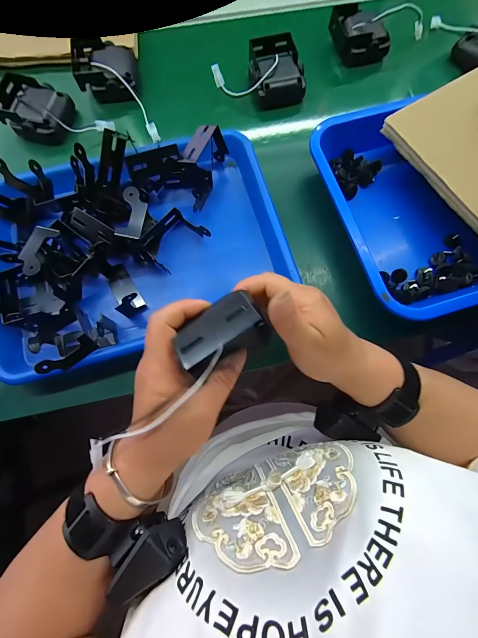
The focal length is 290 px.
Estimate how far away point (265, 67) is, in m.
0.398
